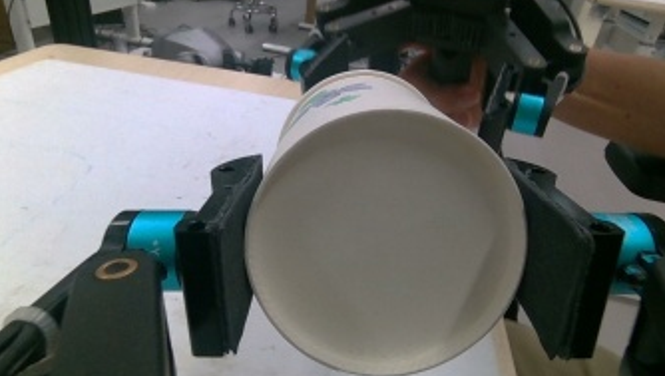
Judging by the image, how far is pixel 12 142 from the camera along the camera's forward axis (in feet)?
1.19

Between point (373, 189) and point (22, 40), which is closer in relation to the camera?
point (373, 189)

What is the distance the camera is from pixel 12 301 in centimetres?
23.3

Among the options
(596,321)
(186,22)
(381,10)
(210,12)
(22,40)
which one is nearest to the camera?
(596,321)

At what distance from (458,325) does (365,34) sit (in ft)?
0.53

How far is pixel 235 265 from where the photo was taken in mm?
85

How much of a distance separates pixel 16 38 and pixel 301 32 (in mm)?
1814

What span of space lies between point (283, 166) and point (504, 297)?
0.05 metres

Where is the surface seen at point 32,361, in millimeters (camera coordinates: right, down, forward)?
(-43, 25, 62)

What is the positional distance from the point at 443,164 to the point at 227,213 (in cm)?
4.2

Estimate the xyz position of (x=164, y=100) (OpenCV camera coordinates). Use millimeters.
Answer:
(-181, -95, 468)

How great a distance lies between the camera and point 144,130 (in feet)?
1.34

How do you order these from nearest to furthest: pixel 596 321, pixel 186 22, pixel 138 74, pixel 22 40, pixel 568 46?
1. pixel 596 321
2. pixel 568 46
3. pixel 138 74
4. pixel 22 40
5. pixel 186 22

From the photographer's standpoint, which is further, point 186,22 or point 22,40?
point 186,22

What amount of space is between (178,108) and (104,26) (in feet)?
8.45

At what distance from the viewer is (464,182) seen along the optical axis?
3.28 inches

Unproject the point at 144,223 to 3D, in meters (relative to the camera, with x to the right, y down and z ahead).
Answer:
(-0.037, 0.007, 0.085)

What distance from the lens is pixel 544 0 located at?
7.88 inches

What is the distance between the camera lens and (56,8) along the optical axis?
1.17 meters

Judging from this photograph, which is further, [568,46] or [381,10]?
[381,10]

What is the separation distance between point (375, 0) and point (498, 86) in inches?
3.69

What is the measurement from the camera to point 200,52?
1850 mm

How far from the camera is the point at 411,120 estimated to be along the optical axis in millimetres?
81
